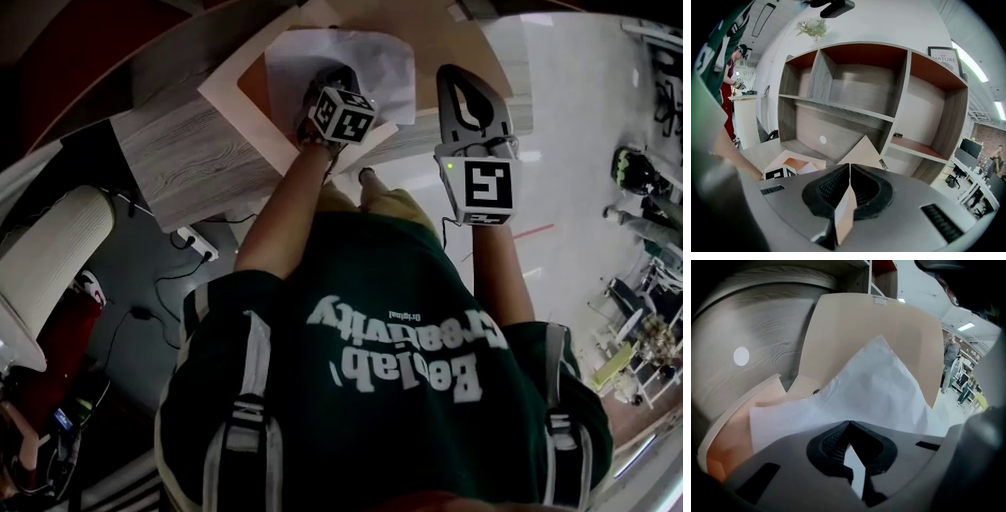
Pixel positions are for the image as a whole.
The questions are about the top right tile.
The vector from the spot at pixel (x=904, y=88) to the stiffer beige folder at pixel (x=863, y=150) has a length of 23.9 centimeters.
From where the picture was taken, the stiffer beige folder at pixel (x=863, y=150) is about 27.3 centimeters away.
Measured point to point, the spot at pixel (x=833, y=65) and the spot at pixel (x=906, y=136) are 48.3 centimeters apart.
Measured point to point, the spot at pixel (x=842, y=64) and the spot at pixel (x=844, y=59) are 5.0 centimeters apart.
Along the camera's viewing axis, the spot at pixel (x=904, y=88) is 15.2 centimeters out.
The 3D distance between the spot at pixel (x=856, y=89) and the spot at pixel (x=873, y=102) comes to 9.7 centimeters.
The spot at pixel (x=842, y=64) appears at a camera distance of 31.6 centimeters.
